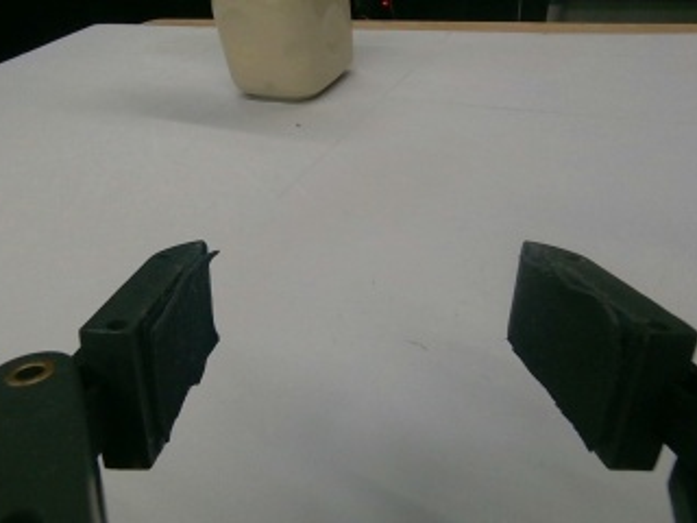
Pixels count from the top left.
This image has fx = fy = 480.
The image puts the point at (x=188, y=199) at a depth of 10.4 in.
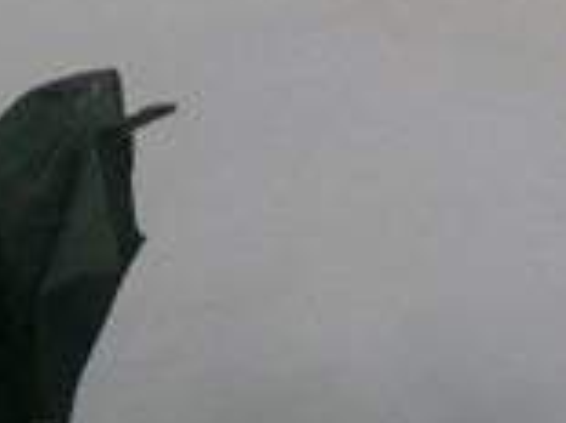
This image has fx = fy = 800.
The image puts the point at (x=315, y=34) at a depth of 9.4 in.
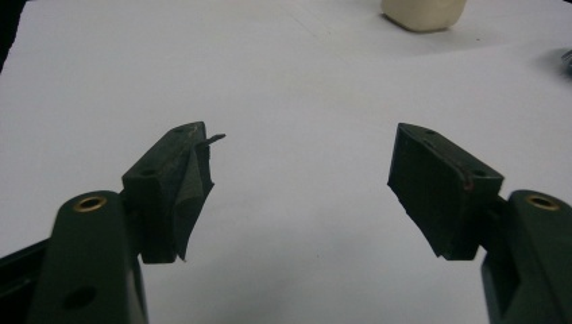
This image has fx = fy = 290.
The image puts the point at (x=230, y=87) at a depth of 9.5 in.
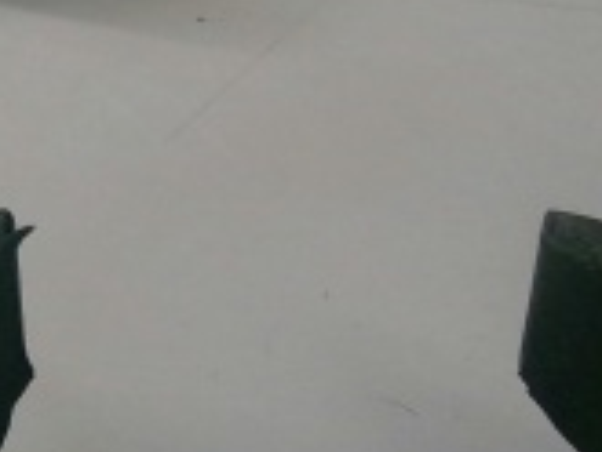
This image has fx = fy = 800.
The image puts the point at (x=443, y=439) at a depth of 6.5 in.
